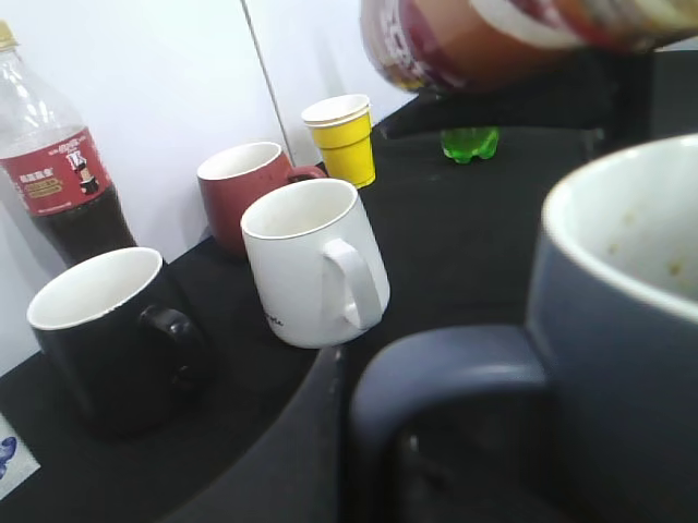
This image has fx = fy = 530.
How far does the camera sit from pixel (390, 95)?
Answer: 30.3 inches.
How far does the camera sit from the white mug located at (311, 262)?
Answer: 12.9 inches.
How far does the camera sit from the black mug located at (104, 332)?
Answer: 11.8 inches.
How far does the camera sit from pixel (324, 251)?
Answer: 12.8 inches.
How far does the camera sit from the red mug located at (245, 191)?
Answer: 17.9 inches.
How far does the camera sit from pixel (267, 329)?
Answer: 15.2 inches.
